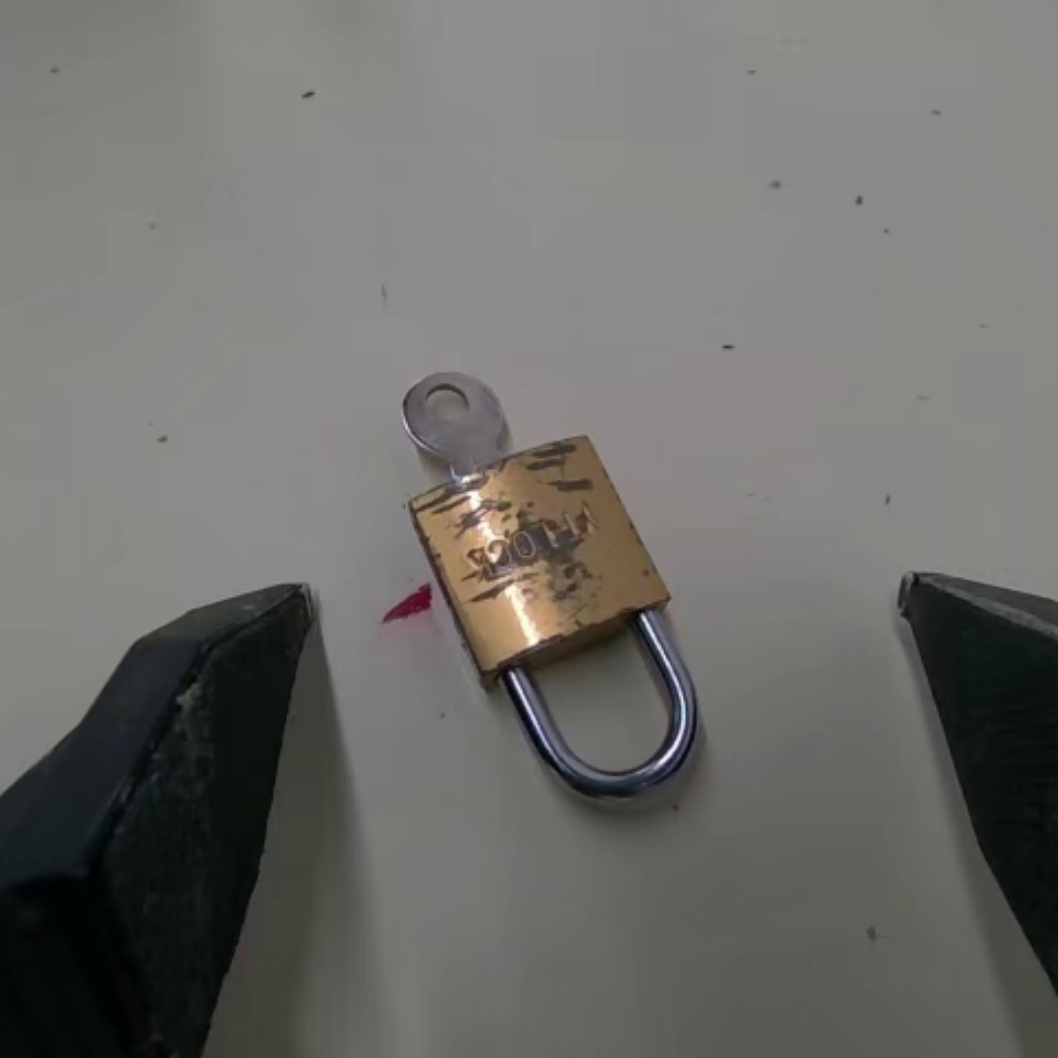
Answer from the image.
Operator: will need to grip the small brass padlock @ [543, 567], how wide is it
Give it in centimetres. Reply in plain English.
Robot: A gripper closing on the small brass padlock @ [543, 567] needs an opening of about 2.3 centimetres.
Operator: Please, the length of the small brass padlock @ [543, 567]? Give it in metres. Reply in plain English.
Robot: From one end to the other, the small brass padlock @ [543, 567] is roughly 0.059 metres.
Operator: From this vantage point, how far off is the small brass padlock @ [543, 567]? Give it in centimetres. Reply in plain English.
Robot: The distance from the camera to the small brass padlock @ [543, 567] is 9.8 centimetres.
